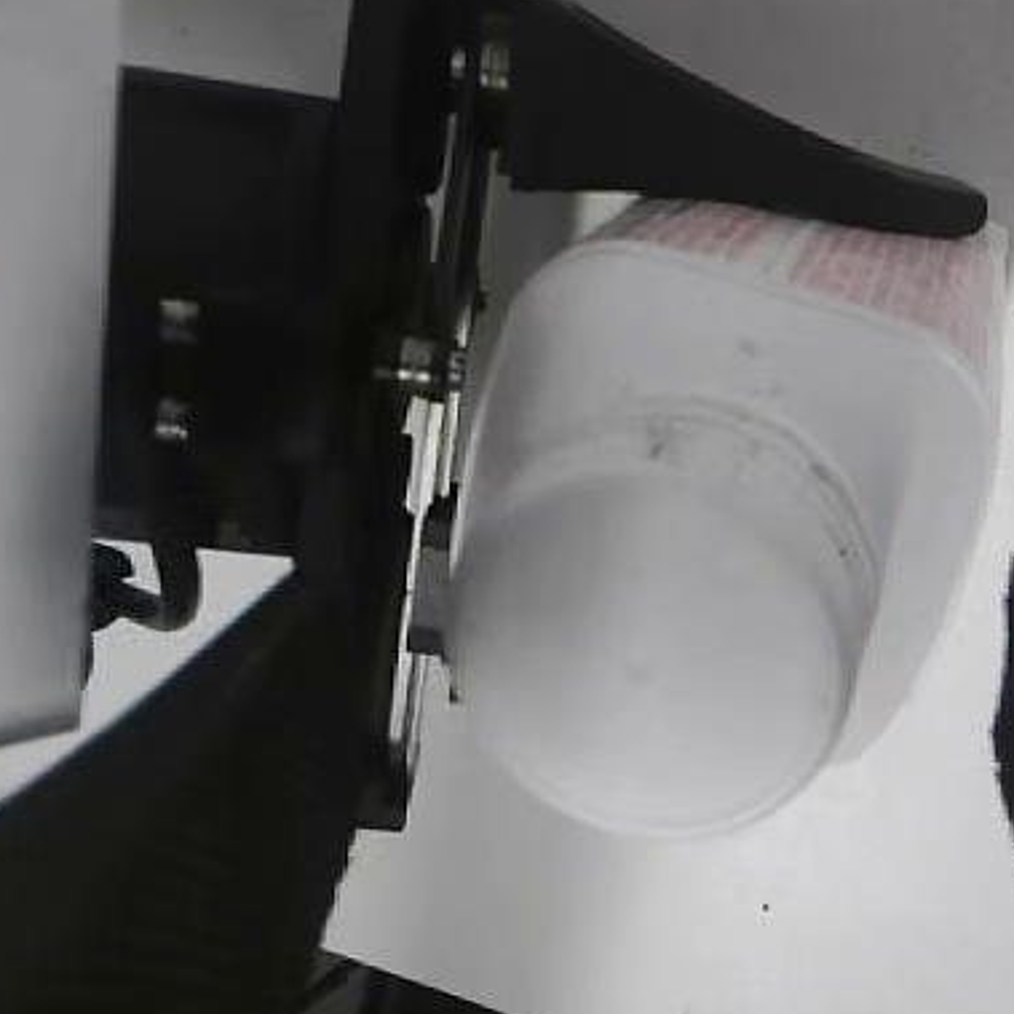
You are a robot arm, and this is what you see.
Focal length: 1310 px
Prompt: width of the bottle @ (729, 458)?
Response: 5.5 centimetres

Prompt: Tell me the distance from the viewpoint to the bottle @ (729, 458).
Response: 11.6 centimetres

